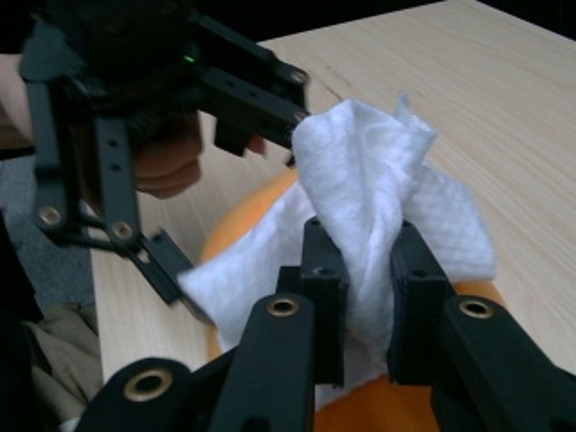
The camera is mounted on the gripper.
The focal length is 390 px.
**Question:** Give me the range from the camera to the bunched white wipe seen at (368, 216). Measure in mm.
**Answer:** approximately 85 millimetres

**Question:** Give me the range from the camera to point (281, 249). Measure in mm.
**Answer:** approximately 102 millimetres

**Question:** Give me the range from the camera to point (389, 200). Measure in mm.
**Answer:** approximately 90 millimetres

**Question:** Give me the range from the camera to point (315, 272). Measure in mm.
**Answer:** approximately 74 millimetres

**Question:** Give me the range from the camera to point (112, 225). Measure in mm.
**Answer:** approximately 141 millimetres

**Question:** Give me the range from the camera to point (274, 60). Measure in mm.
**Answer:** approximately 188 millimetres

